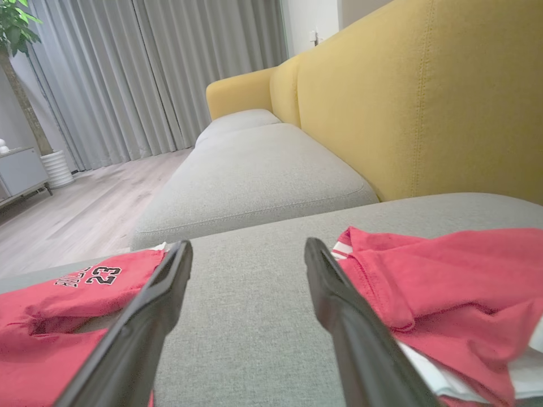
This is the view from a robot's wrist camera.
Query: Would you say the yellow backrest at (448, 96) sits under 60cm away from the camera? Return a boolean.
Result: True
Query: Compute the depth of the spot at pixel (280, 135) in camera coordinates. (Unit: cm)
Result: 110.4cm
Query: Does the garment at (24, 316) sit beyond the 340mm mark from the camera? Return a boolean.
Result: False
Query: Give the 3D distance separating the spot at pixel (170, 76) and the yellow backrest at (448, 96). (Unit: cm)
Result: 338.0cm
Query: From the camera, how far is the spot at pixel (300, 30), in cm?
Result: 245.7cm
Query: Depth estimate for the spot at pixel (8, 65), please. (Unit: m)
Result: 2.487m
